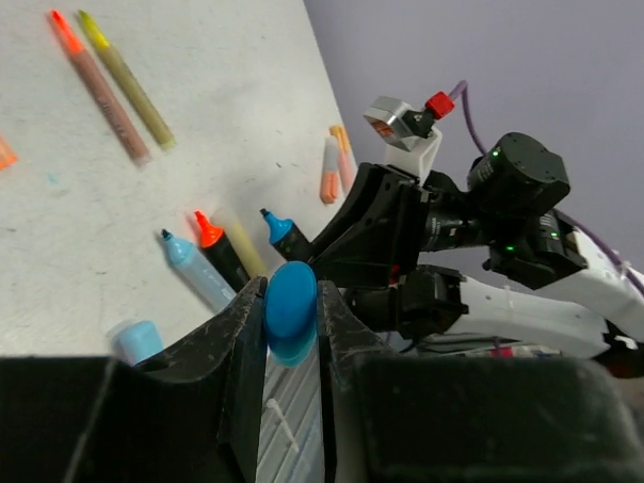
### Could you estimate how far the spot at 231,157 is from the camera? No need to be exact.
41 cm

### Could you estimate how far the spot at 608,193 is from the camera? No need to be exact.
70 cm

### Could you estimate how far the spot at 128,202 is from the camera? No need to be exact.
29 cm

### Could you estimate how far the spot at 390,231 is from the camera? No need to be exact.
36 cm

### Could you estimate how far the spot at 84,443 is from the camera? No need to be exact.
3 cm

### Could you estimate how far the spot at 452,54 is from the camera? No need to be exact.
68 cm

